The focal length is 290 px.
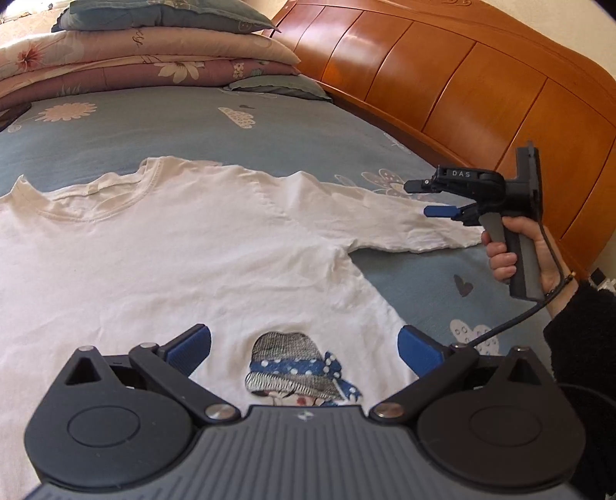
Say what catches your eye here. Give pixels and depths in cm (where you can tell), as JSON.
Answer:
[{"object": "dark sleeve", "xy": [581, 334]}, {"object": "wooden headboard", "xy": [442, 77], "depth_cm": 67.0}, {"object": "white long-sleeved shirt", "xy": [184, 239], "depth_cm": 25.1}, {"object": "grey hat", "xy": [296, 369], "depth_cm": 19.2}]

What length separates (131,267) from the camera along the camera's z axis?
20.8 centimetres

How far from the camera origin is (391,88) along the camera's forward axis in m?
0.804

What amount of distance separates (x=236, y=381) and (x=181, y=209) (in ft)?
0.620

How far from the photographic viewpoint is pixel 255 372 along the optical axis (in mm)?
181

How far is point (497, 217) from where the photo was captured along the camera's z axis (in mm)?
290

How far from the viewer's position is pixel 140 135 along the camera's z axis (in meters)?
0.378

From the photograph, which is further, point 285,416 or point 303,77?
point 303,77

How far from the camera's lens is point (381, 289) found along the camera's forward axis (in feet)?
0.935

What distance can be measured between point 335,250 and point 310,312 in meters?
0.082

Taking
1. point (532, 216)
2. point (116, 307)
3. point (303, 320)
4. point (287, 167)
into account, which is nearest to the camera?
point (116, 307)

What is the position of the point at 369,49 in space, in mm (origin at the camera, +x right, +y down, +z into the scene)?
(240, -777, 831)

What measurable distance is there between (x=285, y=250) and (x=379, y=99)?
835 millimetres

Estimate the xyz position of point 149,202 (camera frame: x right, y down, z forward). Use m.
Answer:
(-0.167, -0.060, 0.271)

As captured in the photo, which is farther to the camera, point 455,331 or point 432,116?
point 432,116

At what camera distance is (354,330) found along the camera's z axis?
0.234 metres

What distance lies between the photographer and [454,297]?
0.317 metres

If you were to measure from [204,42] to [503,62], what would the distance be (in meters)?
0.884
